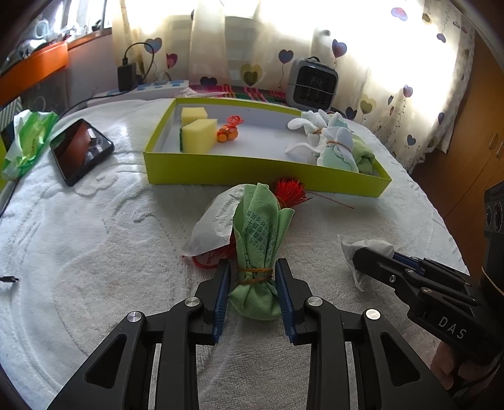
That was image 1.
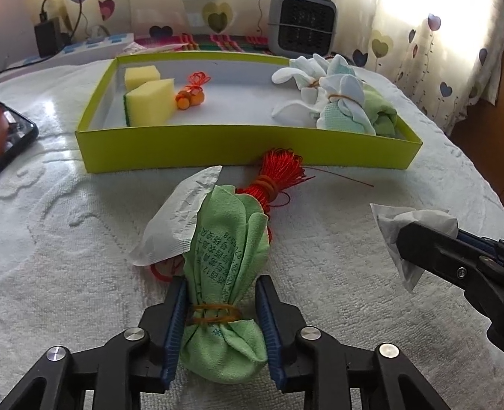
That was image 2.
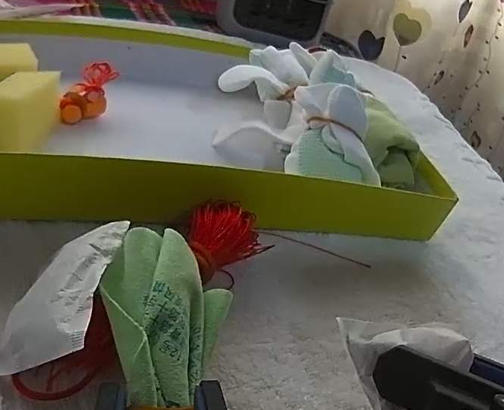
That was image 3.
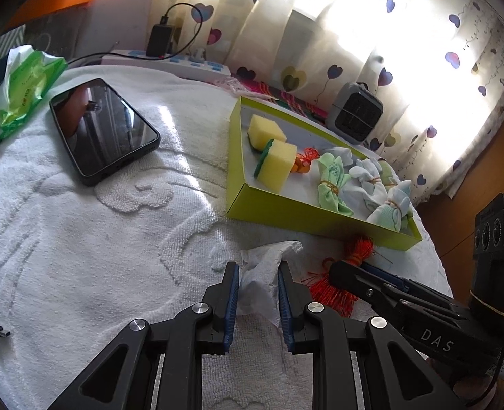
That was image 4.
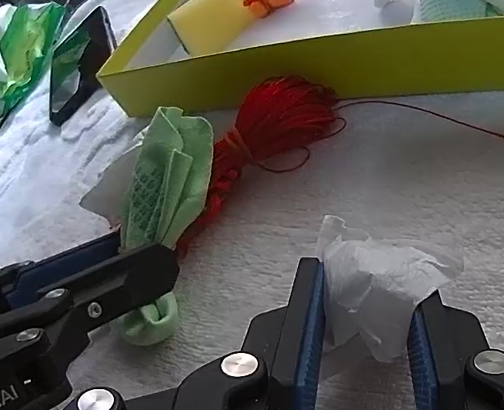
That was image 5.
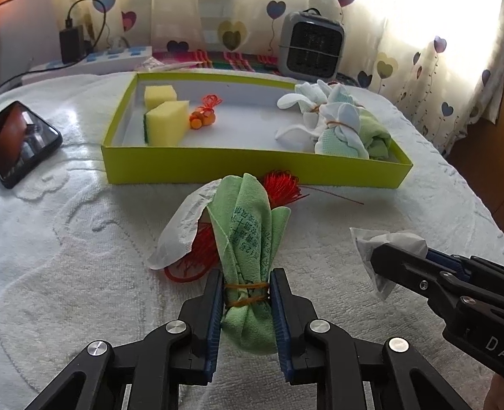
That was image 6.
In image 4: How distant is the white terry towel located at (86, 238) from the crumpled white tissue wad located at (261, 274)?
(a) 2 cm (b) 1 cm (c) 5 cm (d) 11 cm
(d)
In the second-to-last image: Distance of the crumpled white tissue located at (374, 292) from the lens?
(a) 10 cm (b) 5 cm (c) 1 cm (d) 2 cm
(a)
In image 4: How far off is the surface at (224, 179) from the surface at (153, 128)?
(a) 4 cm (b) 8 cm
(b)
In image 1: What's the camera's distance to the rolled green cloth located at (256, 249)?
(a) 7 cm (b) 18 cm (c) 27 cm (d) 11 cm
(d)
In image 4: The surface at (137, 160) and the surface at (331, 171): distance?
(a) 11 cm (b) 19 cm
(b)
